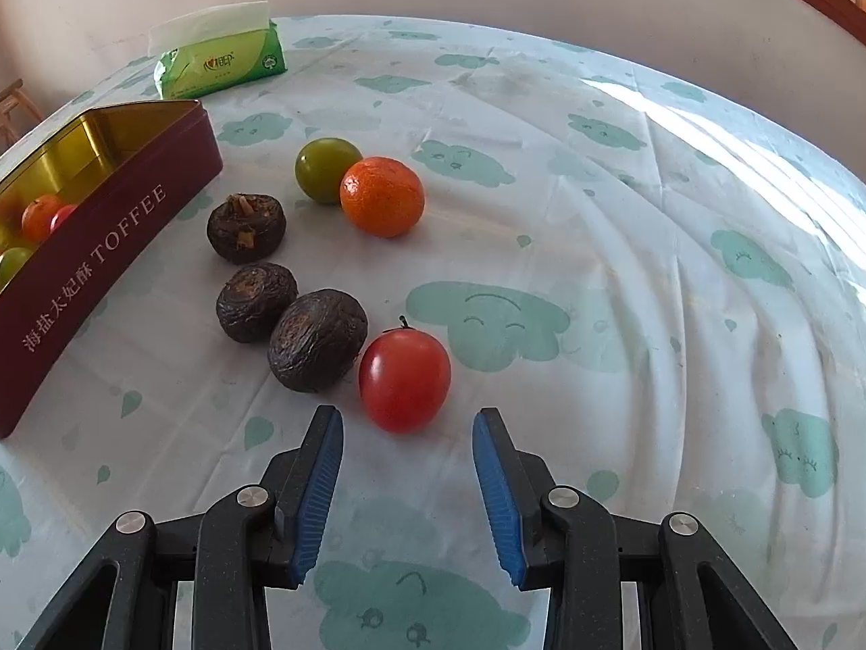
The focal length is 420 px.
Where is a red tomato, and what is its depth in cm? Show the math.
Position in the image: (404, 371)
Opposite edges: (376, 424), (429, 334)
Span in pixels = sqrt((429 - 376)^2 + (424 - 334)^2) = 104 px
Actual span ≈ 3.4 cm
Depth = focal length * actual span / span in pixels = 420 * 3.4 / 104 = 13.7 cm
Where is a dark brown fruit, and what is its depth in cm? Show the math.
Position in the image: (319, 338)
Opposite edges: (288, 388), (344, 293)
Span in pixels = sqrt((344 - 288)^2 + (388 - 293)^2) = 110 px
Actual span ≈ 3.8 cm
Depth = focal length * actual span / span in pixels = 420 * 3.8 / 110 = 14.5 cm
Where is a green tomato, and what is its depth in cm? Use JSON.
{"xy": [322, 164], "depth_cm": 20.1}
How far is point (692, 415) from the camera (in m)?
0.137
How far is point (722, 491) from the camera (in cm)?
11.6
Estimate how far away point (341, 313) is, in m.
0.140
